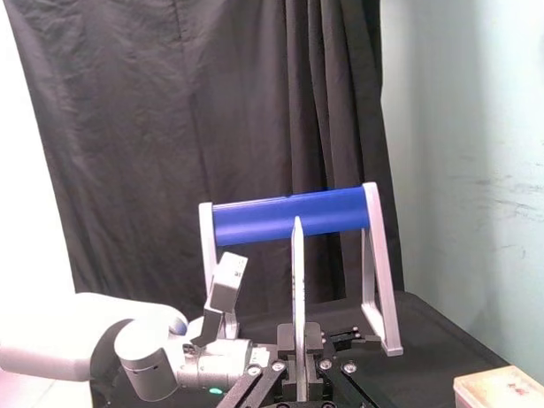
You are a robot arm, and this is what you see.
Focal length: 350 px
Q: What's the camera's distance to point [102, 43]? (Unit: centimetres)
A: ~131.9 centimetres
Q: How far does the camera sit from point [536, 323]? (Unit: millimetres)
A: ~771 millimetres
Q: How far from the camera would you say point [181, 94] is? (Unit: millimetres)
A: ~1266 millimetres
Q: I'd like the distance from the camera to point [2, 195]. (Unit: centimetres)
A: ~146.9 centimetres
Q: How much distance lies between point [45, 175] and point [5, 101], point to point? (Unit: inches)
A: ~13.2 inches
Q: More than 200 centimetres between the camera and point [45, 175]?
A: No
